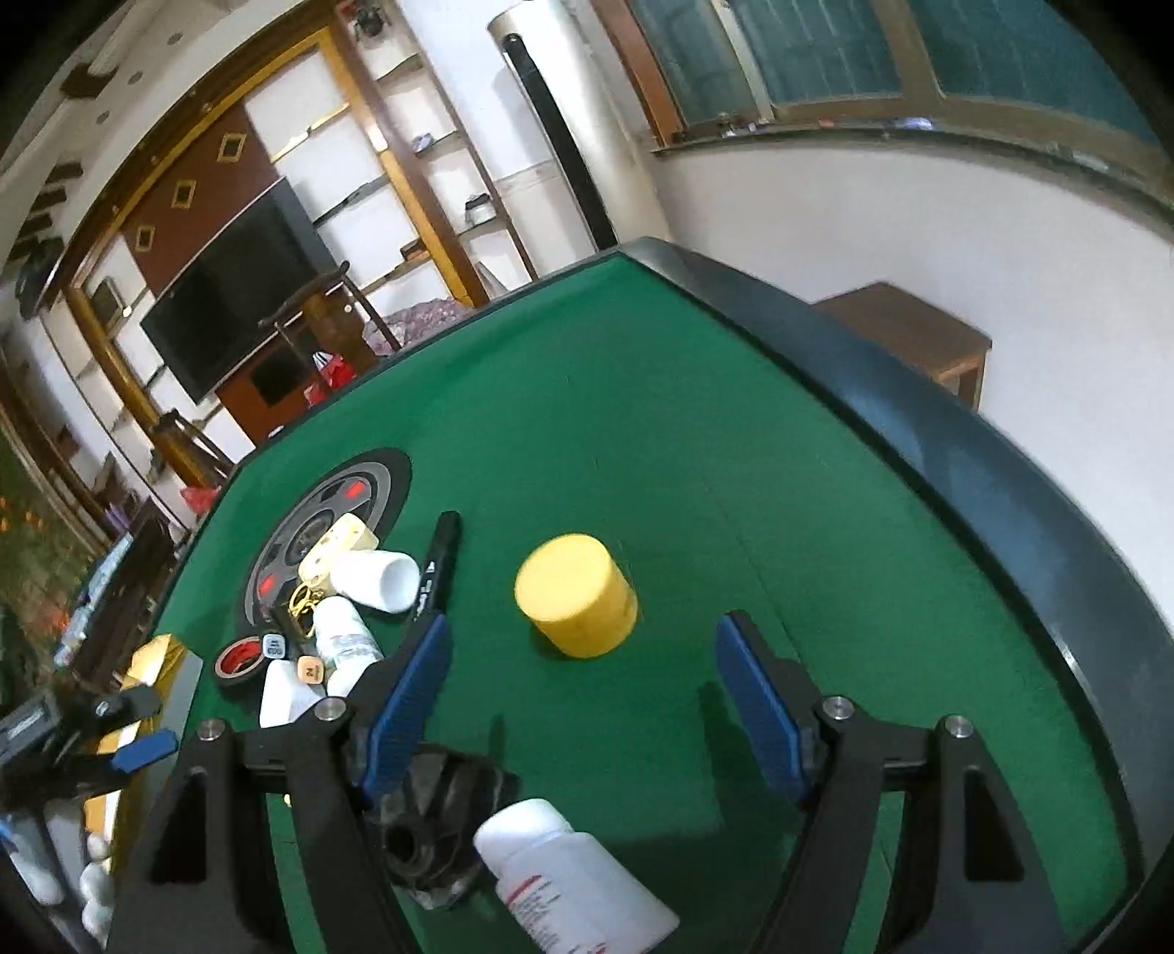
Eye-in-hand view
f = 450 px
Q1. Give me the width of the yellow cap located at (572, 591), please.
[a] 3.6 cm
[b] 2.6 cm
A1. a

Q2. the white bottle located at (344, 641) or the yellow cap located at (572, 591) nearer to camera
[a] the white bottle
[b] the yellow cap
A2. b

